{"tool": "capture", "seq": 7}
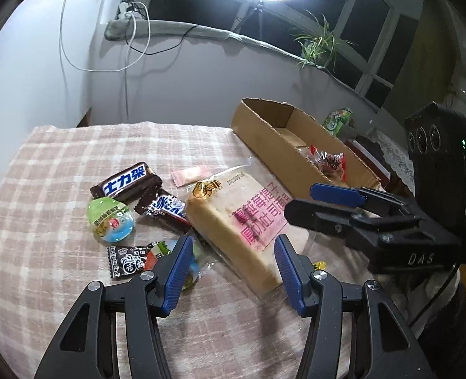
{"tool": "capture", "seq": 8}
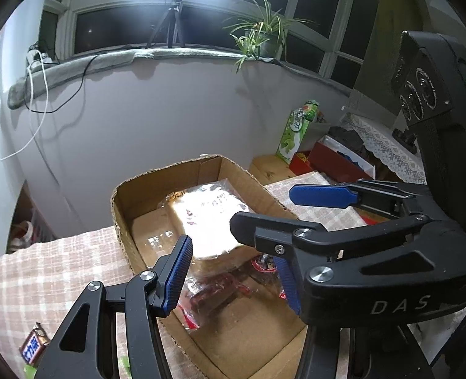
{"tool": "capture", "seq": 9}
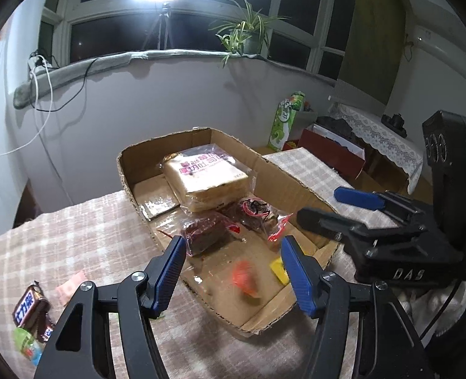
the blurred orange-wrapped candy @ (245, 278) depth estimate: 18cm.
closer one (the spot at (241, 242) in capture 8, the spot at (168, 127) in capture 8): The spot at (241, 242) in capture 8.
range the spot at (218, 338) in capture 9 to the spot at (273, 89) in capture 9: 86cm.
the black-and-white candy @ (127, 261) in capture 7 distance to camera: 12cm.
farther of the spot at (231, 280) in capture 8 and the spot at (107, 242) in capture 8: The spot at (107, 242) in capture 8.
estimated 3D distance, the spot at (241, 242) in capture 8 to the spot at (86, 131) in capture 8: 56cm.
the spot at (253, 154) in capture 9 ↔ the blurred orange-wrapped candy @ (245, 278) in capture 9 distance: 16cm.
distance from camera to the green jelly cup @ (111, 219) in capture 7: 13cm.
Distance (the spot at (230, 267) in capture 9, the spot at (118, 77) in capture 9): 57cm.
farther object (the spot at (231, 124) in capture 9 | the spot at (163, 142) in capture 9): The spot at (231, 124) in capture 9.
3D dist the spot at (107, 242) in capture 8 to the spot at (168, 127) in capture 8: 44cm.
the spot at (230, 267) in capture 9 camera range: 18cm.
